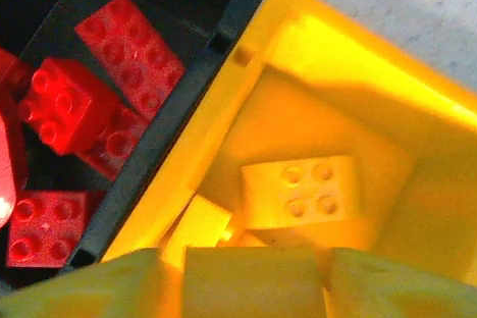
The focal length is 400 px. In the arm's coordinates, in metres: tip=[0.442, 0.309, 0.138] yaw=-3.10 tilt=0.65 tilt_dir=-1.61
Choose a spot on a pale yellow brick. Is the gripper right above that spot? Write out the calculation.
Pale yellow brick: at (253, 300)
Going straight down, the gripper lands at: (244, 268)
Gap right in the image ~ 0.001 m
Gap up in the image ~ -0.005 m
Image right, in the arm's axes = (cos(yaw), sin(yaw)) = (cos(-3.10), sin(-3.10)) = (-0.999, -0.042)
Image up, in the arm's axes = (-sin(yaw), cos(yaw)) = (0.042, -0.999)
Move = gap right * image right + gap up * image up = 0.001 * (-0.999, -0.042) + (-0.005) * (0.042, -0.999) = (-0.001, 0.005) m
New position = tip + move = (0.442, 0.309) + (-0.001, 0.005) = (0.441, 0.314) m
Distance to move = sqrt((-0.001)**2 + 0.005**2) = 0.005 m
Lined up (within 0.02 m)? 0.005 < 0.02, so yes
